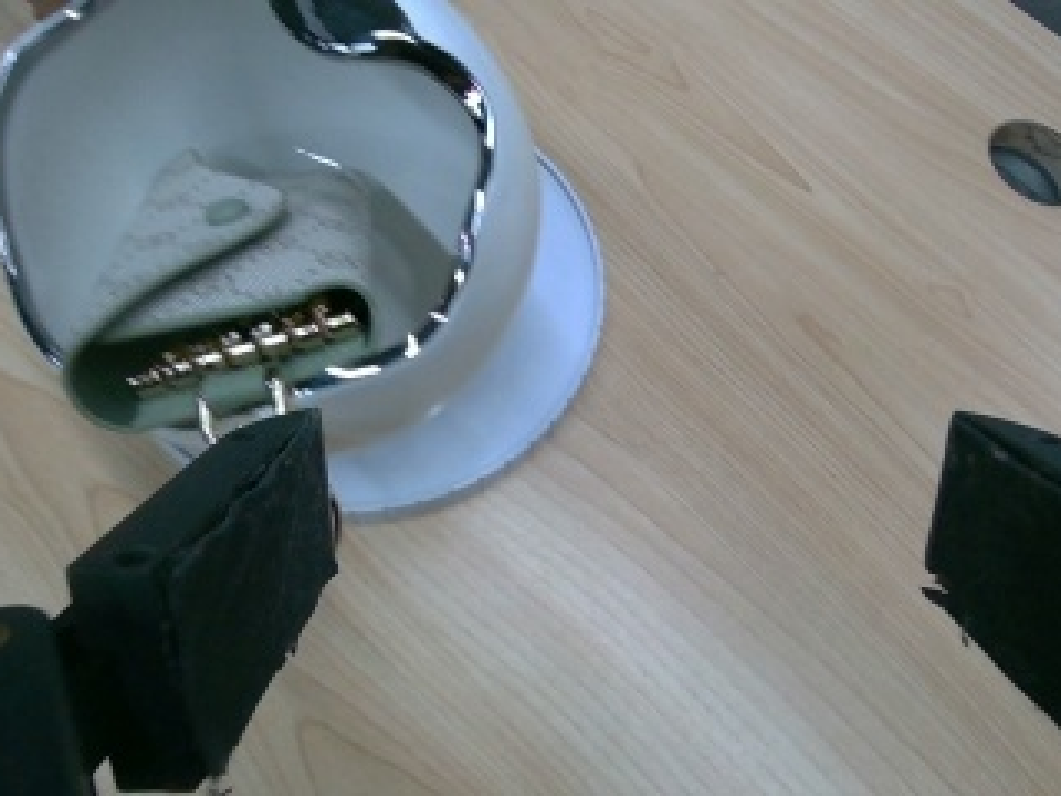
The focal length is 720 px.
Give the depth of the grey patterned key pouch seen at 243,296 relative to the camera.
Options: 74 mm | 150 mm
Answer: 150 mm
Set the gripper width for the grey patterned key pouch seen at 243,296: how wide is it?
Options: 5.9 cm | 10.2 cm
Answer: 5.9 cm
